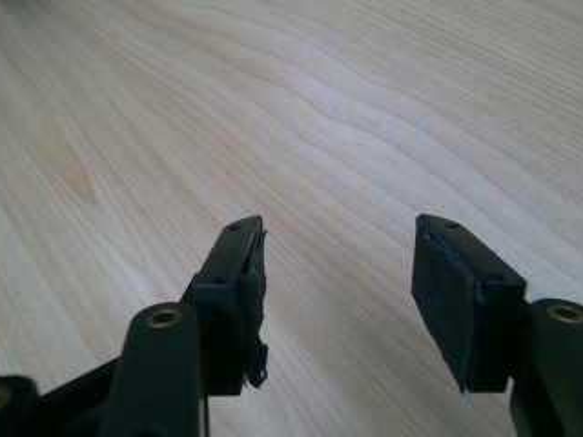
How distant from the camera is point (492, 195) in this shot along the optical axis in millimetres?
154

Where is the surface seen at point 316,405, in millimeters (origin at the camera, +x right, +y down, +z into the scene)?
(9, 66, 140)

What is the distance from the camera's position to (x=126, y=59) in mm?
233

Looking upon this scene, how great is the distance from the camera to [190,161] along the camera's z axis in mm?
194

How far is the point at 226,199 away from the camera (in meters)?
0.181

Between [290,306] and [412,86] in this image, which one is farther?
[412,86]

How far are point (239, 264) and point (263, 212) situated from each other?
0.097 metres

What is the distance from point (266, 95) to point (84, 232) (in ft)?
0.362

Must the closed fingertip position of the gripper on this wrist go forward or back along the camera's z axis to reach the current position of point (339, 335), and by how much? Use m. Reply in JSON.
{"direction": "forward", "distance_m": 0.035}

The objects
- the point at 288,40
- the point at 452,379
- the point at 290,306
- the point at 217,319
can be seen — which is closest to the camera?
the point at 217,319

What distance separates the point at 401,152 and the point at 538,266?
0.069 metres

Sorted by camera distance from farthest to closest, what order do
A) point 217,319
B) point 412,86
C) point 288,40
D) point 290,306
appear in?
point 288,40 → point 412,86 → point 290,306 → point 217,319

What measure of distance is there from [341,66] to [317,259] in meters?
0.099

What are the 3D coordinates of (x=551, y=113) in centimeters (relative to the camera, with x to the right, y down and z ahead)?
(10.9, -4.4, 16.1)

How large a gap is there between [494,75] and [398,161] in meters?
0.061

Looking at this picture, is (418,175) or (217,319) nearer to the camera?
(217,319)

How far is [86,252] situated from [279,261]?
3.69 inches

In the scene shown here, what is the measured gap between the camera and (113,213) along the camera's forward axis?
0.631ft

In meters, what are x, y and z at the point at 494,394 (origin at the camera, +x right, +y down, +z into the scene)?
(0.068, 0.059, 0.129)

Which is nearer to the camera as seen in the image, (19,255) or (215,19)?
(19,255)

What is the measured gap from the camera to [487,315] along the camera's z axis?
0.068m

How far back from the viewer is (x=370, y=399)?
13.7 centimetres

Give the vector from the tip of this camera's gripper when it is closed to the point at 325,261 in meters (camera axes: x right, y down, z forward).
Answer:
(0.001, 0.011, 0.047)

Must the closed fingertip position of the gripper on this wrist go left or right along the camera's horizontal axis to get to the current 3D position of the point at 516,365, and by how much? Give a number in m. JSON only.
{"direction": "right", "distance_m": 0.027}

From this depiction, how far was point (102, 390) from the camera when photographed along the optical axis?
0.064 m

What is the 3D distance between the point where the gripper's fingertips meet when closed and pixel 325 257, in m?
0.049

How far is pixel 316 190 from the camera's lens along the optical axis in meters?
0.173
